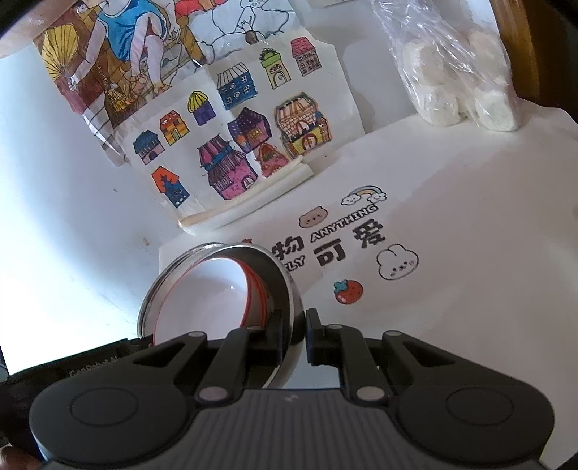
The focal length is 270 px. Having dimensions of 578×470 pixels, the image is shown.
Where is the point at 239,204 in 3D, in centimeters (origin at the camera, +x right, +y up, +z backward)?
(-8.4, 7.0, -40.7)

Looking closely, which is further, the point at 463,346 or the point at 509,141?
the point at 509,141

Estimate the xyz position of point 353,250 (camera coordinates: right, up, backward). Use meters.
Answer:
(0.062, 0.000, -0.273)

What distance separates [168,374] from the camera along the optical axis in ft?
0.193

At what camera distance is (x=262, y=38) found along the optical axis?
29.8 cm

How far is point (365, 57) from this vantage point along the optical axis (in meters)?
0.338

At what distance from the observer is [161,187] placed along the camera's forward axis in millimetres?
409

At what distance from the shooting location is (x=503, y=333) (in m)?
0.146

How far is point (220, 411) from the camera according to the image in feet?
0.157

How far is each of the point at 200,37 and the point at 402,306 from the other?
0.423 meters

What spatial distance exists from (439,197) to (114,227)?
0.532 metres

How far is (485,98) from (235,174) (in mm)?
410

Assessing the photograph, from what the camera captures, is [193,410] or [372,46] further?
[372,46]

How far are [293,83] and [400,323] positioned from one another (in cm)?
36.0

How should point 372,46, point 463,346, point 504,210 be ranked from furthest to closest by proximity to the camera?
point 372,46
point 504,210
point 463,346

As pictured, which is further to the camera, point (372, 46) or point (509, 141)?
point (372, 46)

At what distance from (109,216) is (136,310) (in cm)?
26.9

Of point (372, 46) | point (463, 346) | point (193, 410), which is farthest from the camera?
point (372, 46)

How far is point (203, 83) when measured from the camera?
32.1cm

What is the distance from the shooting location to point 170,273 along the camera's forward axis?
0.348 meters

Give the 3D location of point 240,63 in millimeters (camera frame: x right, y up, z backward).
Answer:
(-77, 272, -316)

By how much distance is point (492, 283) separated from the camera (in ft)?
0.577

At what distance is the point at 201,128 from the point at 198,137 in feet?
0.051
